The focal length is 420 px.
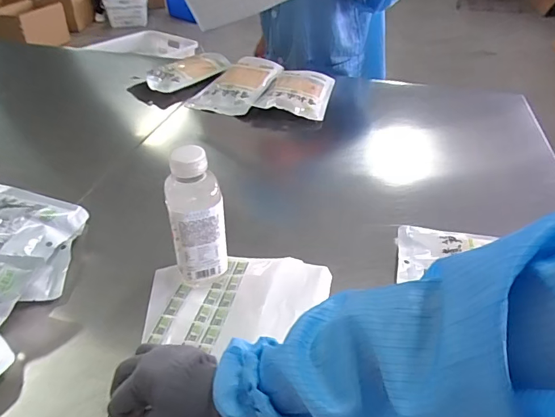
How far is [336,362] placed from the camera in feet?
1.03

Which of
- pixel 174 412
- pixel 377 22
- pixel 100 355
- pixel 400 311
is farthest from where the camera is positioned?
pixel 377 22

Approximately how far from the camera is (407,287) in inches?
12.44

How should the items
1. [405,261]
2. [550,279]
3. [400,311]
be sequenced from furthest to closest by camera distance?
[405,261] > [400,311] > [550,279]

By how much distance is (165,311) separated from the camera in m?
0.52

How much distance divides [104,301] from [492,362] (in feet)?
1.59

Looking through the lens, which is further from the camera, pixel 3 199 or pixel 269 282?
pixel 3 199

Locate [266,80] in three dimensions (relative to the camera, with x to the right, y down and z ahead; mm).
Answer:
(-28, -323, 1075)

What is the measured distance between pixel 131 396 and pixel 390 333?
0.23m

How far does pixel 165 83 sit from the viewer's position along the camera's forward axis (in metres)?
1.05

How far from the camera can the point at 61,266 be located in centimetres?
56.4

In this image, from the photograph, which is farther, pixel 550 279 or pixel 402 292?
pixel 402 292

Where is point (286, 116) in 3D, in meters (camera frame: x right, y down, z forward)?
(0.020, -0.205, 0.945)

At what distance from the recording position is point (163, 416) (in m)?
0.37

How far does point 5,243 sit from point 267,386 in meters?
0.40

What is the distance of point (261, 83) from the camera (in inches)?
42.47

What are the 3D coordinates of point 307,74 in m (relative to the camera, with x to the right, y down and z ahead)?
(0.076, -0.343, 1.084)

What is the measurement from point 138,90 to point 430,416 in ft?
3.25

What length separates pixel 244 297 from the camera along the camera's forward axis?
1.715 ft

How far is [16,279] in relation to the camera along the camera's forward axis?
0.50 meters

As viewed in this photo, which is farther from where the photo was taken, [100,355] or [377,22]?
[377,22]

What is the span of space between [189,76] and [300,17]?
0.39 meters

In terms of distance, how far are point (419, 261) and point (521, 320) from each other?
12.79 inches
